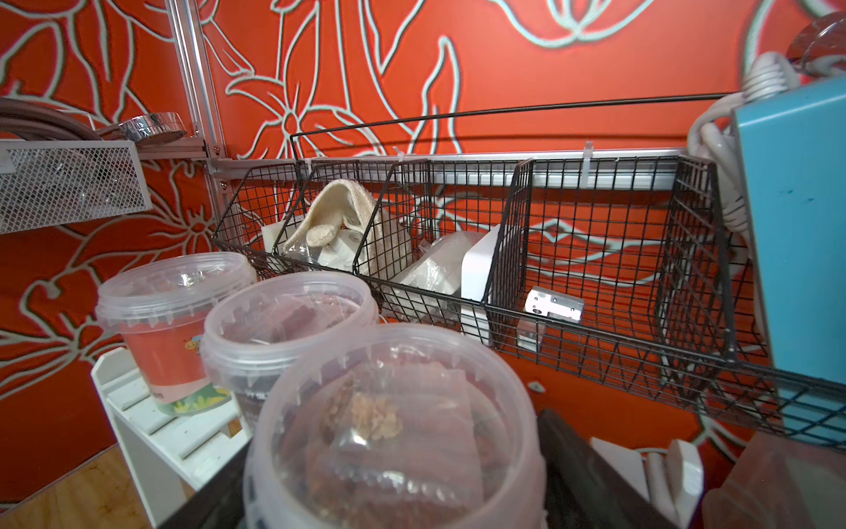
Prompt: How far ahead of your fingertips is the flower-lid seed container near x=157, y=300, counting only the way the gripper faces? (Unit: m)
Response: 0.055

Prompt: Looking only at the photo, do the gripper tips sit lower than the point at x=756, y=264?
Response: yes

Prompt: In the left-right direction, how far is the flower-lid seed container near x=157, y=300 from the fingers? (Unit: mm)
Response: left 125

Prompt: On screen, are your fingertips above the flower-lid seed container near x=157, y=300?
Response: no

